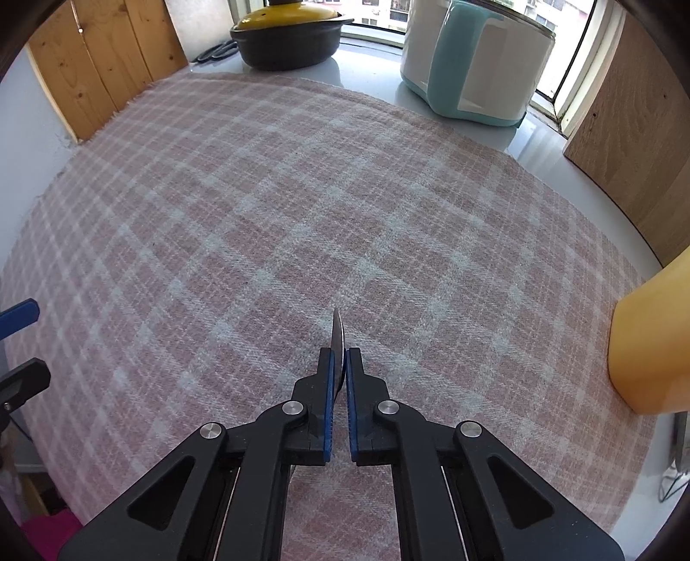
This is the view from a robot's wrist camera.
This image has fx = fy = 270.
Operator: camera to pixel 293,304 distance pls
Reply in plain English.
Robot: 14.9 cm from the camera.
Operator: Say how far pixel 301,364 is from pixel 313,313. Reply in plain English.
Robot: Straight line: 3.0 cm.
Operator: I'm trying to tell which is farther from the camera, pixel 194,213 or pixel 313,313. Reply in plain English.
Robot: Looks like pixel 194,213.
